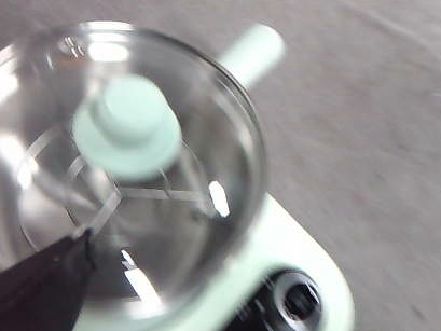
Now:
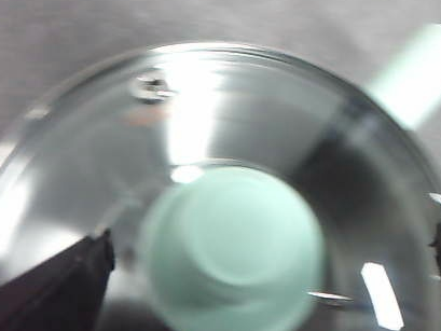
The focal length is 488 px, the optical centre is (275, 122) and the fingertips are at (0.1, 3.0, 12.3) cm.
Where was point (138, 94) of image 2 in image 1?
[65, 50]
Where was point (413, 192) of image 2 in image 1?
[241, 117]
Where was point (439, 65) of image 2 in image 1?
[260, 49]
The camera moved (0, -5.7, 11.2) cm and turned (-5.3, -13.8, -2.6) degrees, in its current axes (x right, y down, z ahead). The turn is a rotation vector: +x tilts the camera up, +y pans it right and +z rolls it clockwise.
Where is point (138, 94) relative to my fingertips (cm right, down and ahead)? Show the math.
In image 1: (65, 50)
Lens distortion: small
Without the rotation = (65, 50) rotated by (5.3, 13.8, 2.6) degrees = (195, 3)
Shift in y = 3 - 94 = -91 px
Pixels from centre = 3 - 122 = -119 px
Depth = (focal length * move down - pixels from centre * move ahead) / shift = (488 * (-5.7) - (-119) * 11.2) / (-91) = (-2781.6 - (-1332.8)) / (-91) = -1448.8 / (-91) = 15.9 cm
Right of the camera = (x - centre x) * depth / focal length = (138 - 275) * 15.9 / 488 = -4.5 cm
Down from the camera = (y - centre y) * depth / focal length = (94 - 122) * 15.9 / 488 = -0.9 cm
Offset = (right, down, depth) - fingertips = (-4.5, -0.9, 15.9) - (0.1, 3.0, 12.3) = (-4.6, -3.9, 3.6) cm
Between the fingers? no
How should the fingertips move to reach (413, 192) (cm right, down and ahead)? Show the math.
In image 1: (241, 117)
Lens distortion: small
Without the rotation = (241, 117) rotated by (5.3, 13.8, 2.6) degrees = (361, 72)
Shift in y = 72 - 192 = -120 px
Pixels from centre = 72 - 122 = -50 px
Depth = (focal length * move down - pixels from centre * move ahead) / shift = (488 * (-5.7) - (-50) * 11.2) / (-120) = (-2781.6 - (-560)) / (-120) = -2221.6 / (-120) = 18.5 cm
Right of the camera = (x - centre x) * depth / focal length = (413 - 275) * 18.5 / 488 = 5.2 cm
Down from the camera = (y - centre y) * depth / focal length = (192 - 122) * 18.5 / 488 = 2.7 cm
Offset = (right, down, depth) - fingertips = (5.2, 2.7, 18.5) - (0.1, 3.0, 12.3) = (5.1, -0.3, 6.2) cm
Between the fingers? no
